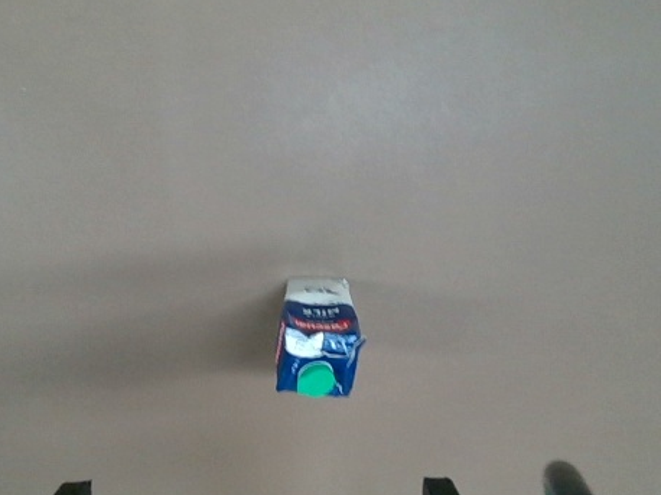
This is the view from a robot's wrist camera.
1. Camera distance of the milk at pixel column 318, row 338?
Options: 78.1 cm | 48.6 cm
48.6 cm
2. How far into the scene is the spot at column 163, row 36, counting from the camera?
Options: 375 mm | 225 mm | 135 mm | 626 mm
626 mm
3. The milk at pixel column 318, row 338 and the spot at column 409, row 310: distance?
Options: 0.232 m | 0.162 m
0.232 m
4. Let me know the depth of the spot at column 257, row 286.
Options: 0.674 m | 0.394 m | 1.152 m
0.674 m
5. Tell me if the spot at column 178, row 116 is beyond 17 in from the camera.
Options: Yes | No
Yes
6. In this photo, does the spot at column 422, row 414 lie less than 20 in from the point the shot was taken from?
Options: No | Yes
No
